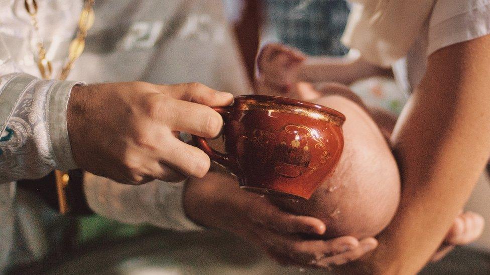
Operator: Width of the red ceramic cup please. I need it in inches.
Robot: 3.1
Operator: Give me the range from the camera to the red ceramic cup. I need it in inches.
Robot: 18.3
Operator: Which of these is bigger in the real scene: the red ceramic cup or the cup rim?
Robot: red ceramic cup
